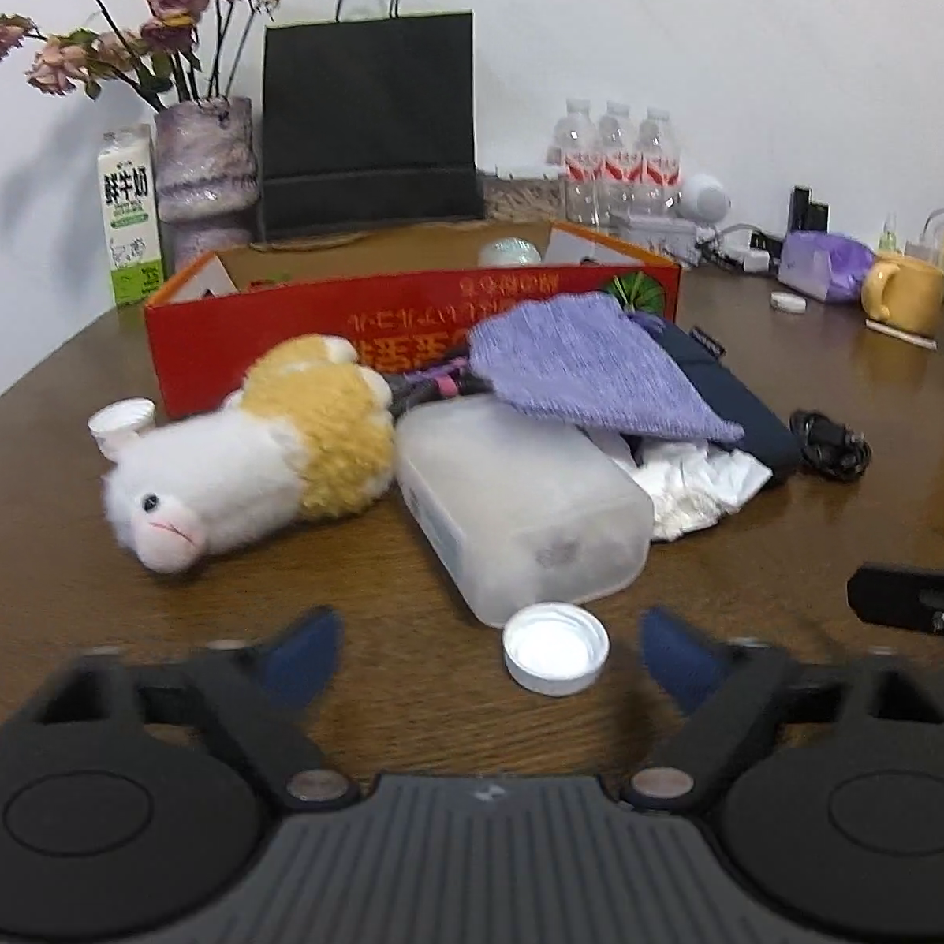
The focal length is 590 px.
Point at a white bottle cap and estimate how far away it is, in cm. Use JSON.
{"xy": [556, 647], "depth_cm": 16.4}
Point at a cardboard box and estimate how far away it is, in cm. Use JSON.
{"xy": [407, 290], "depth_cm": 31.6}
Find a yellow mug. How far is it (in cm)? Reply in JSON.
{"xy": [901, 294], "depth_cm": 52.2}
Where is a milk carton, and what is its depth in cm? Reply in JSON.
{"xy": [126, 180], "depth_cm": 57.0}
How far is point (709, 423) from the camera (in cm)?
22.9
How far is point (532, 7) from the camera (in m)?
0.640
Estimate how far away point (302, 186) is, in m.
0.621
